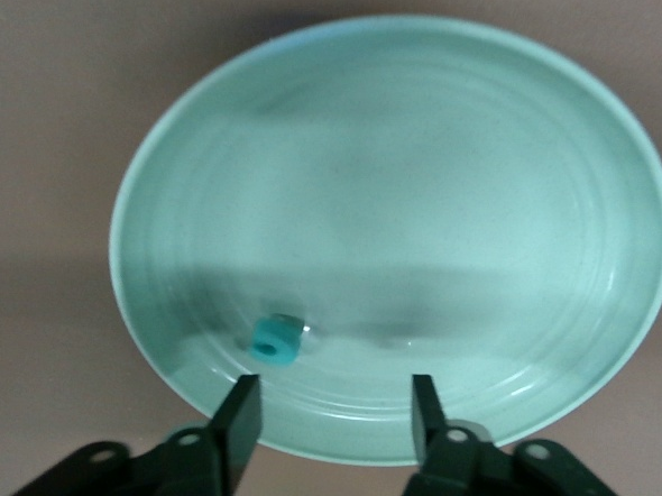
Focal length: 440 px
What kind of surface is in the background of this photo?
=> The background is a plain brownish-beige surface.
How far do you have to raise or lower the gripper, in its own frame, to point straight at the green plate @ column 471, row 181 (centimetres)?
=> 8.1 up
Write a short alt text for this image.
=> Black robot gripper over a pale green plate holding a small teal piece.
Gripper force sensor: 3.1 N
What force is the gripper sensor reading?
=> 3.1 N
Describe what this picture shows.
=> A small teal object with a hole in it sits on a pale green oval-looking plate, with two black gripper fingers reaching in from the bottom edge.
